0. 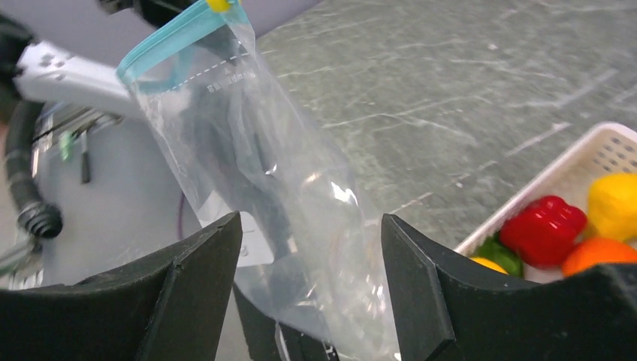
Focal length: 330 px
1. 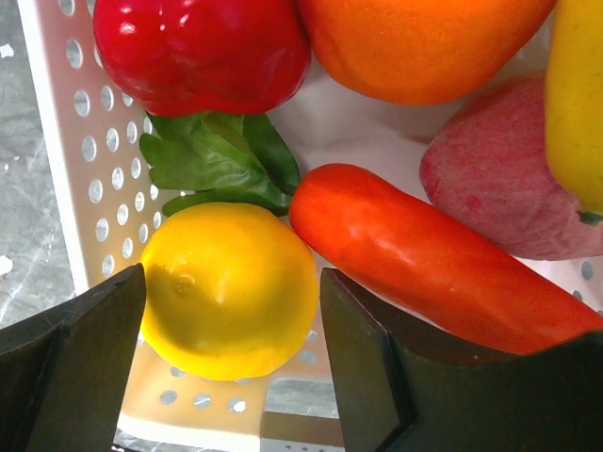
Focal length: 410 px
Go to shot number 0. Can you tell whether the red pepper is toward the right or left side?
Right
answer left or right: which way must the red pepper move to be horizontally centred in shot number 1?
Right
